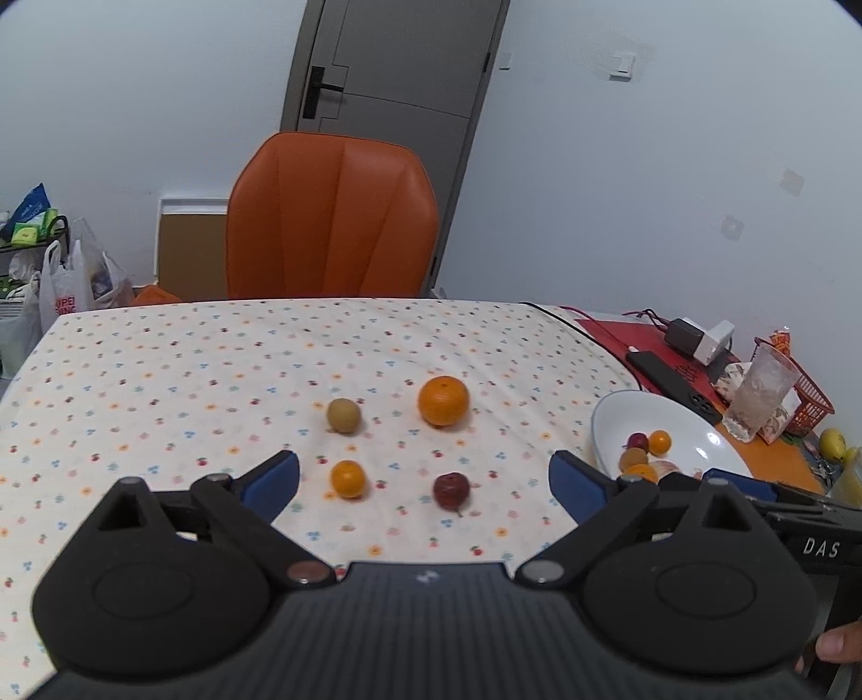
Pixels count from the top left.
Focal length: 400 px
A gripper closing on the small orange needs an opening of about 2.5 cm.
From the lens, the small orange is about 25.2 cm away.
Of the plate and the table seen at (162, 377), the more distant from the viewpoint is the plate.
